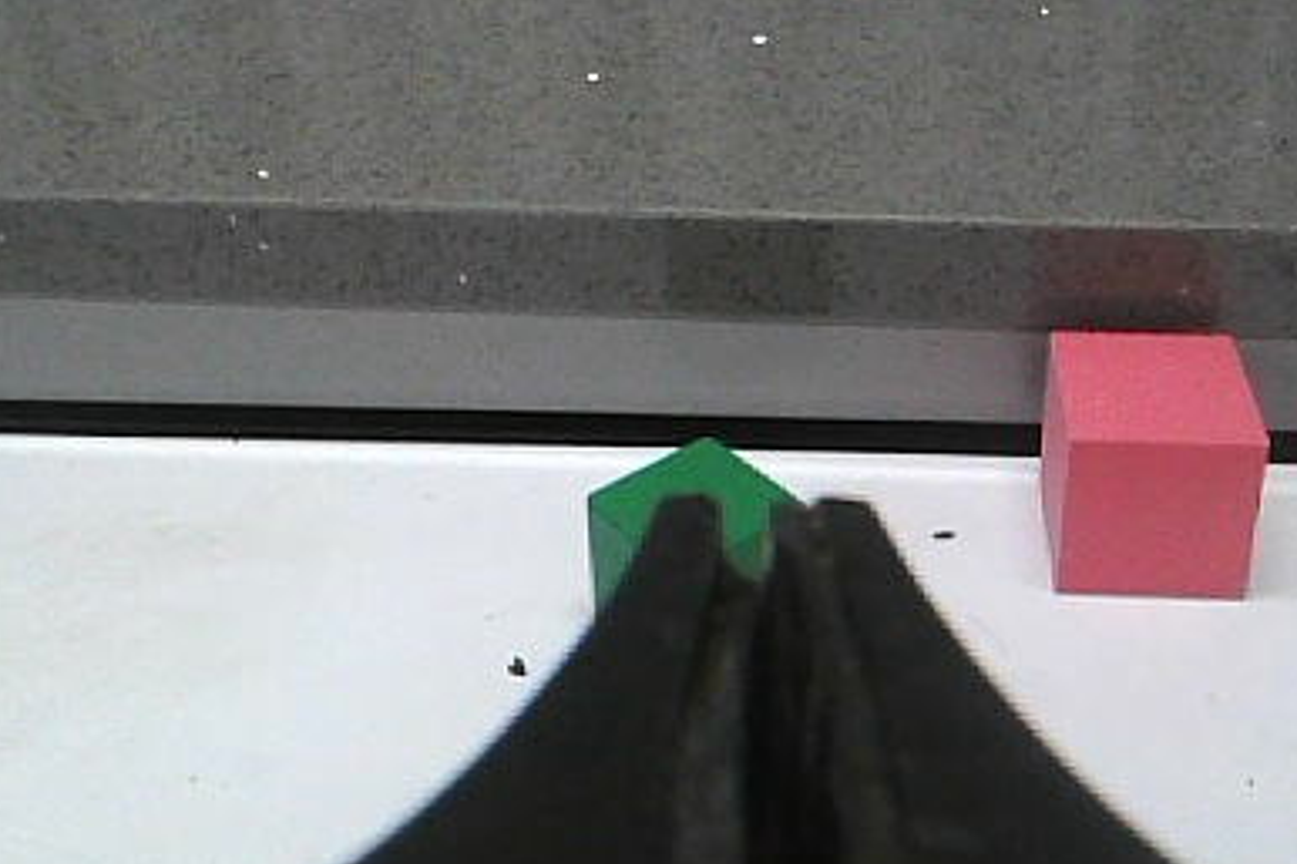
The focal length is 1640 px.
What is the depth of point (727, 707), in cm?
9.8
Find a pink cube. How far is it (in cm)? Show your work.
Location: (1157, 442)
Edge pixels: (1155, 334), (1155, 593)
Apparent size = 593 - 334 = 259 px
Actual size: about 8.2 cm
Distance from the camera = focal length * actual size / apparent size = 1640 * 8.2 / 259 = 51.9 cm
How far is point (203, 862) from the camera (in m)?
0.43
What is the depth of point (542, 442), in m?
0.60
